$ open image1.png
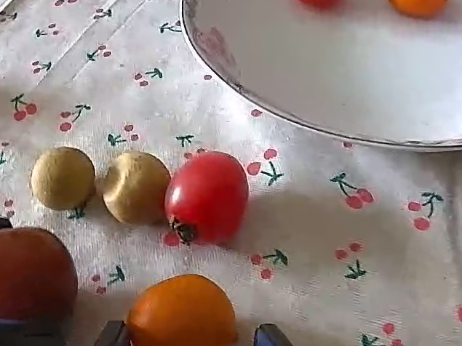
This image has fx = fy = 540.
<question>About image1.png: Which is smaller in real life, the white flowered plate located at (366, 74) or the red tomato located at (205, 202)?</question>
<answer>red tomato</answer>
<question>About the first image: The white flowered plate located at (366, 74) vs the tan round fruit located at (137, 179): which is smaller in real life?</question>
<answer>tan round fruit</answer>
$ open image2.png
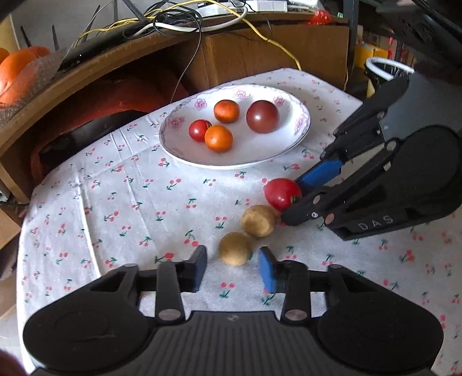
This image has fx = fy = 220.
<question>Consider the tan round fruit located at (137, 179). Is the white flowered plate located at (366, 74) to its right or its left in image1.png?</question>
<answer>right</answer>
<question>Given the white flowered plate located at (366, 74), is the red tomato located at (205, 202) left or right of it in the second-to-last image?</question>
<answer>left</answer>
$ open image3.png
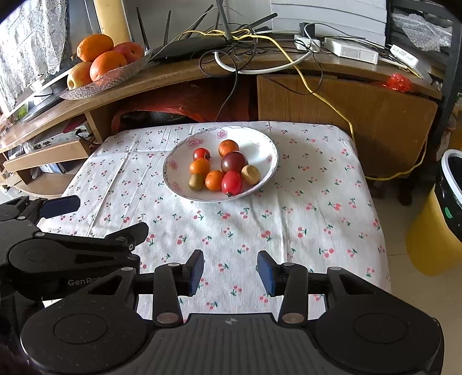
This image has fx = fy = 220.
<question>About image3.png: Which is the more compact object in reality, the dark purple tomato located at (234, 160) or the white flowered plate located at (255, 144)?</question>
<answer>dark purple tomato</answer>
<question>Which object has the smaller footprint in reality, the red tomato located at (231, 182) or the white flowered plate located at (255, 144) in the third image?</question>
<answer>red tomato</answer>
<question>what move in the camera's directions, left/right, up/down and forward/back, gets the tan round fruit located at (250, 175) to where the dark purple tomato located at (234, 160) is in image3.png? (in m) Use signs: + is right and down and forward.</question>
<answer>-0.022, -0.023, +0.013</answer>
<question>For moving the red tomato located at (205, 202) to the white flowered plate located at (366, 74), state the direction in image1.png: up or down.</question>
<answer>up</answer>
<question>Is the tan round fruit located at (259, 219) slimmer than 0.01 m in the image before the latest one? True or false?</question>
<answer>False</answer>
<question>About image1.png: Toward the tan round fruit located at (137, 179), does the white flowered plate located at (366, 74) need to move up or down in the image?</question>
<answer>down</answer>
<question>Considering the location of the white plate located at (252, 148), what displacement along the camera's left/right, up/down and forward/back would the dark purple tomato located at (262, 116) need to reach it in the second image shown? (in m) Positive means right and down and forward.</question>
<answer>-0.011, +0.036, +0.008</answer>
